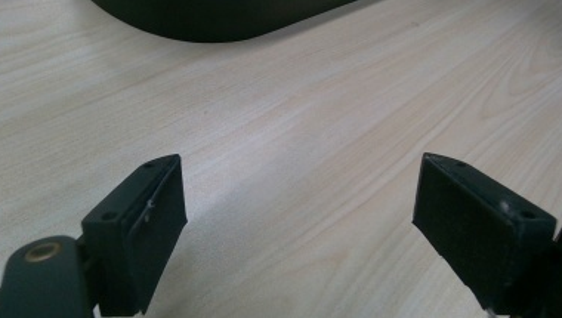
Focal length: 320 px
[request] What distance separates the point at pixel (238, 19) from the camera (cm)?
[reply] 16.5
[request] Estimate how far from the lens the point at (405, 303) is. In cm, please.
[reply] 13.9
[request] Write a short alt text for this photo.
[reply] Open black gripper over a pale tabletop
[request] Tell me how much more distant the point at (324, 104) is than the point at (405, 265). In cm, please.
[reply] 2.9
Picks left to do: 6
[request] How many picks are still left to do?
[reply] There are 6 picks left to do.
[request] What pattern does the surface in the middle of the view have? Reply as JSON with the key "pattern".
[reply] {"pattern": "wood grain"}
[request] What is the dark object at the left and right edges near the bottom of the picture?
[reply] Those are the two black jaws of the gripper.
